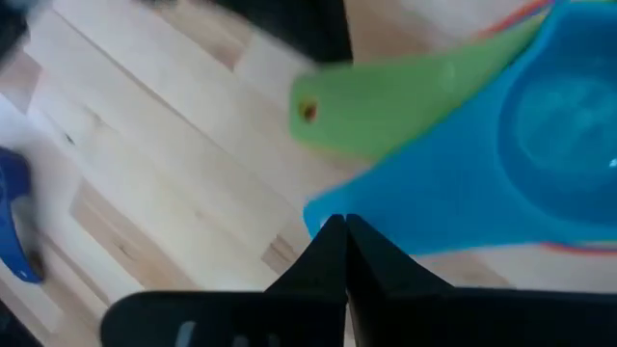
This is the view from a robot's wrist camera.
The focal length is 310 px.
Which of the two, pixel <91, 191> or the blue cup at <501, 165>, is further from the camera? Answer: Pixel <91, 191>
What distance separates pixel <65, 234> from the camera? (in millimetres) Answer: Around 263 mm
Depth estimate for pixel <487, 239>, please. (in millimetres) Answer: Around 97 mm
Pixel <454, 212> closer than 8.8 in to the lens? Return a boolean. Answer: True
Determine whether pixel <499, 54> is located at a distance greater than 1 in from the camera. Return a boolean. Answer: True
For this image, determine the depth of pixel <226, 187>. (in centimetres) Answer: Around 20.5 cm
